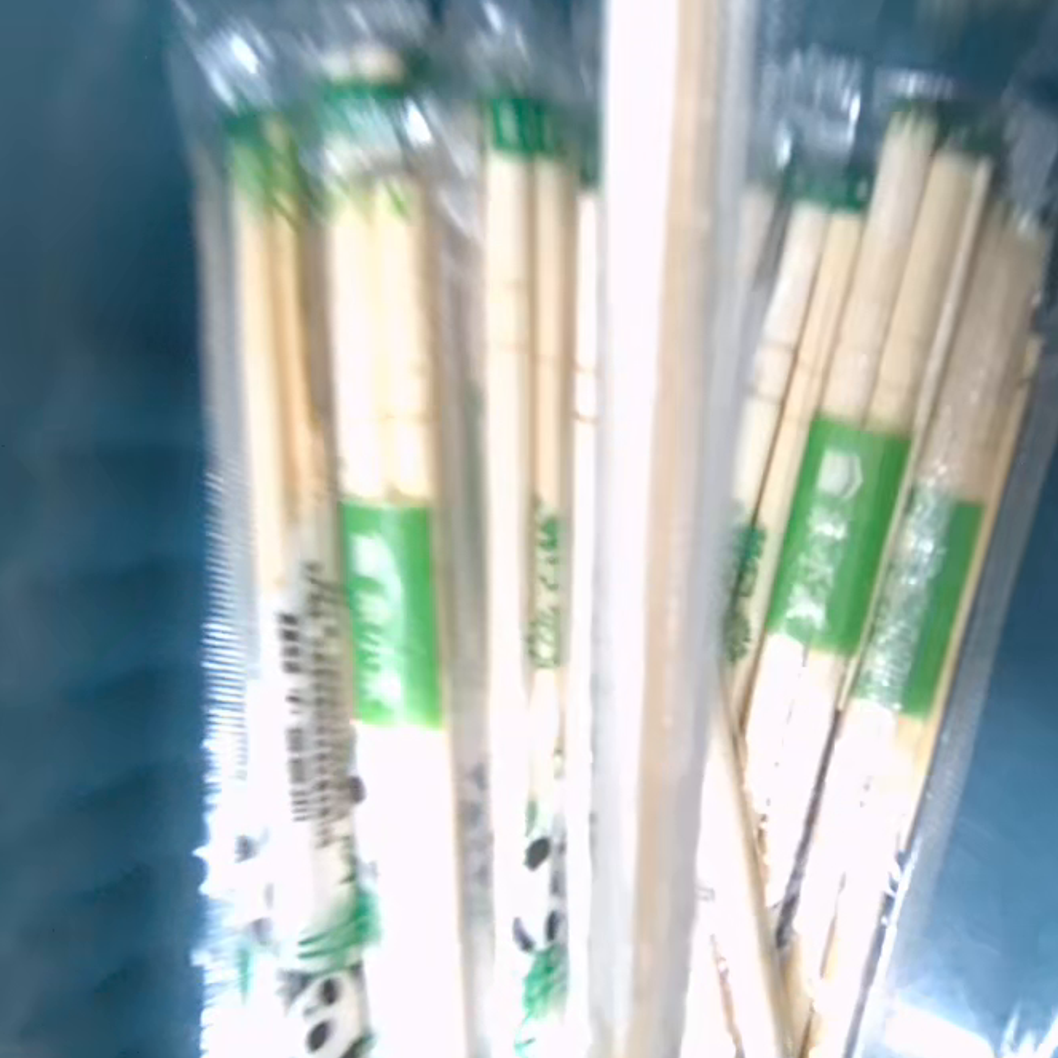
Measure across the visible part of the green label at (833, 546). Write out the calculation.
Actual span: about 2.6 cm
Edges: (809, 646), (863, 426)
Apparent span = sqrt((863 - 809)^2 + (646 - 426)^2) = 227 px
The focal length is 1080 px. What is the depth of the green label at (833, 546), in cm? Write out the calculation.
Depth = focal length * actual span / apparent span = 1080 * 2.6 / 227 = 12.4 cm
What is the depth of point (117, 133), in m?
0.117
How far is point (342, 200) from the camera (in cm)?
12.0
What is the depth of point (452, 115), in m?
0.115
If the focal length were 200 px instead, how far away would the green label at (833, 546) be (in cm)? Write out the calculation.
Depth = focal length * actual span / apparent span = 200 * 2.6 / 227 = 2.3 cm
